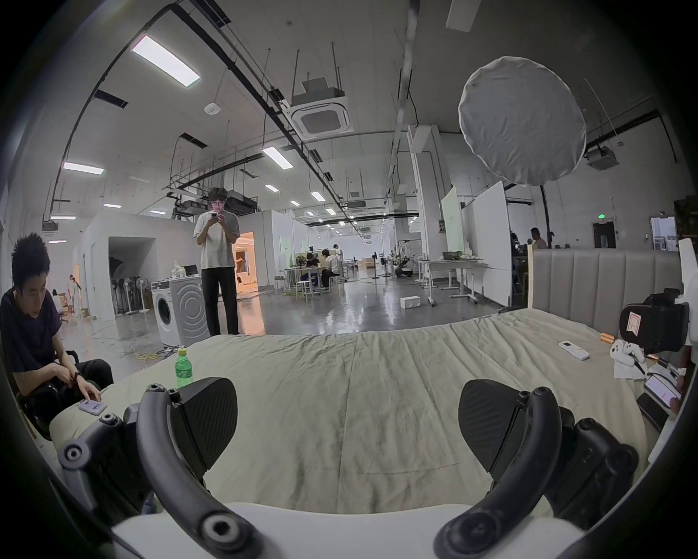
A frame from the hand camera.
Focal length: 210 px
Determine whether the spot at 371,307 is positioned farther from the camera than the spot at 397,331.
Yes
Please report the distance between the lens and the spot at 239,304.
5.04 m
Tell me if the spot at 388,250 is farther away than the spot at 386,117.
Yes
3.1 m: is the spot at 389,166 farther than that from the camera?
Yes
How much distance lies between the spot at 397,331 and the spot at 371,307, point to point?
2.73 m
